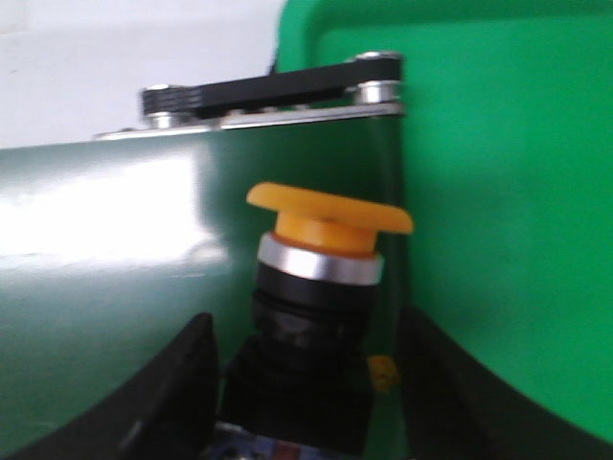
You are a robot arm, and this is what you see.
Prompt: How far is the surface at (484, 128) from where the picture was taken, in mm? Leave out the unit.
Response: 267

Prompt: How far is the surface at (597, 35) from where the picture was taken, in mm? Leave out the unit.
Response: 268

Prompt: How far is the surface at (56, 253) from where the picture was taken, in mm? Leave out the unit.
Response: 190

Prompt: How far is the surface at (431, 130) from where the picture was taken, in mm? Leave out the unit.
Response: 265

Prompt: How far is the surface at (182, 215) from where the picture was taken, in mm? Leave out the unit.
Response: 196

Prompt: How far is the surface at (454, 391) from where the picture was taken, in mm? Leave out the unit.
Response: 78

Prompt: Tell me the distance between the surface at (454, 391) and the surface at (484, 128). In mm, please. Leave out the unit.
Response: 219

Prompt: Could you estimate how far the surface at (156, 231) is from the camera, in mm? Leave out the unit.
Response: 194

